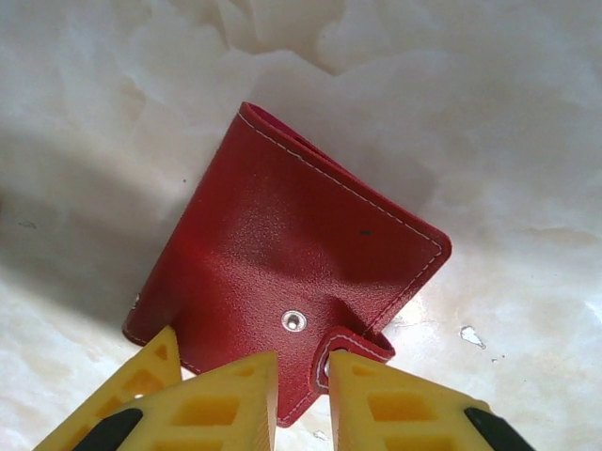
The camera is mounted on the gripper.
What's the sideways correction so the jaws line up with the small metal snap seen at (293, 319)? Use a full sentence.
The left-right offset of the small metal snap seen at (293, 319) with respect to the end effector is 3 mm left.
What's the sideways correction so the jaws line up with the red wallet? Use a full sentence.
The left-right offset of the red wallet with respect to the end effector is 5 mm left.
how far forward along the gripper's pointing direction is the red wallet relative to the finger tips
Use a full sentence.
In the pointing direction, the distance still to close between the jaws and the red wallet is 33 mm.
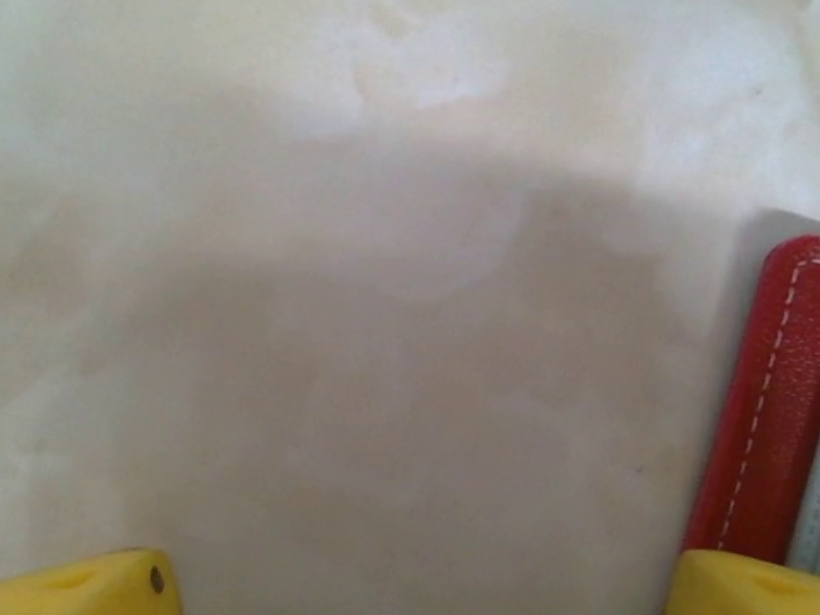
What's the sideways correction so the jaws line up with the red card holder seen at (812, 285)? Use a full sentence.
The left-right offset of the red card holder with respect to the end effector is 52 mm right.
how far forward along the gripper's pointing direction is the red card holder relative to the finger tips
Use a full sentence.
In the pointing direction, the distance still to close between the jaws and the red card holder is 15 mm.
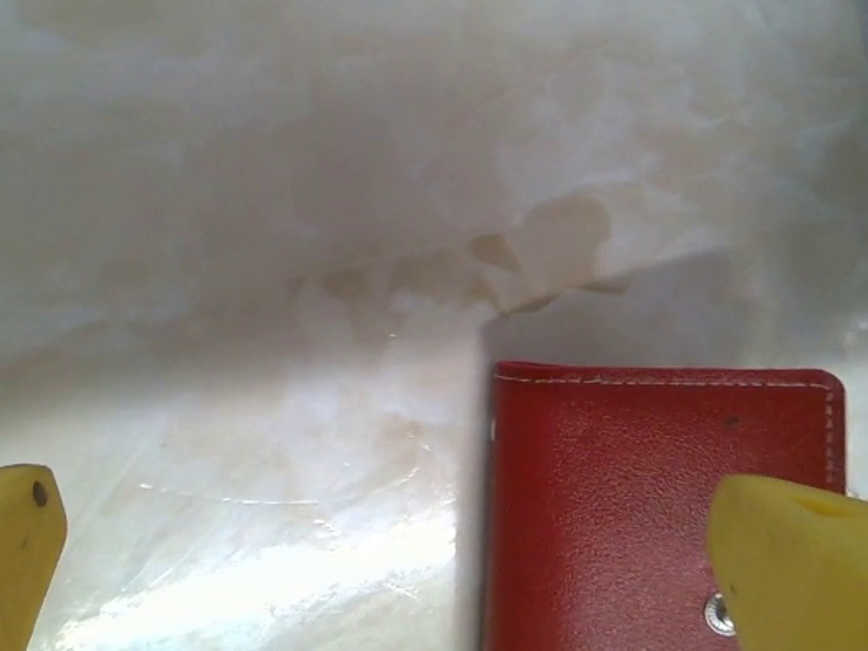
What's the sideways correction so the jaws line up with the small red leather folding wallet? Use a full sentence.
The left-right offset of the small red leather folding wallet with respect to the end effector is 48 mm right.
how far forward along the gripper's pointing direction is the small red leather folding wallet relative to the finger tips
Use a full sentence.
In the pointing direction, the distance still to close between the jaws and the small red leather folding wallet is 38 mm.
